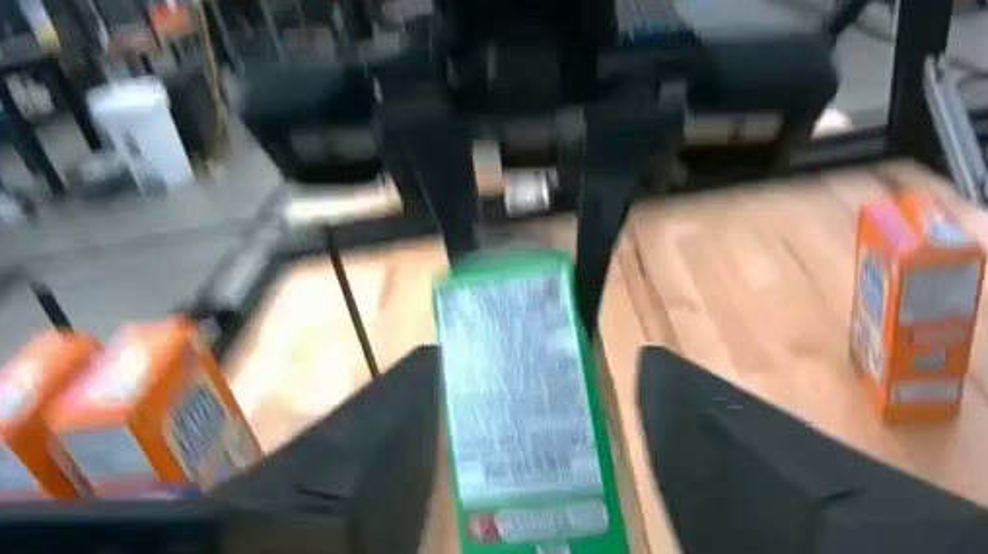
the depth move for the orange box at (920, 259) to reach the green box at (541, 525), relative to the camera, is closer
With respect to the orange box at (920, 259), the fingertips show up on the left side of the frame.
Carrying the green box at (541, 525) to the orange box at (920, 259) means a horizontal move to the right in the frame.
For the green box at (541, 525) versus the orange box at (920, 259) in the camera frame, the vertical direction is down.
